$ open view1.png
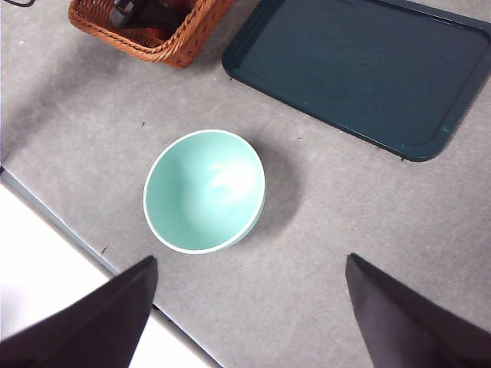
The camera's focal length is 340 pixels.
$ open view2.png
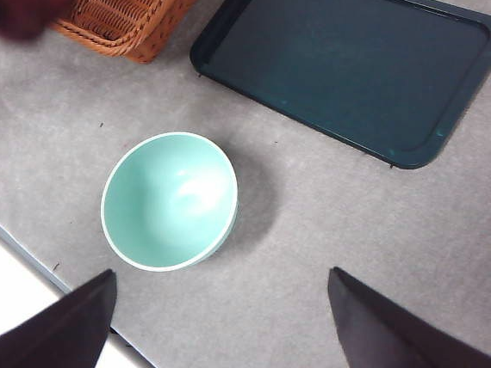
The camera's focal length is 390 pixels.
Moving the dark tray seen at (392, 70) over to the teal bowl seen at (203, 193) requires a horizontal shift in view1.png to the left.
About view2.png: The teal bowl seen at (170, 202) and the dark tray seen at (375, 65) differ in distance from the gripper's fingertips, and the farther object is the dark tray.
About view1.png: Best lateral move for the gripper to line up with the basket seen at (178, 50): left.
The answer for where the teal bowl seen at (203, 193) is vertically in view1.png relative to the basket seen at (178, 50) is down.
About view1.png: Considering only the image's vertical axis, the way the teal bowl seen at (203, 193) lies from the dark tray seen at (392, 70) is down.
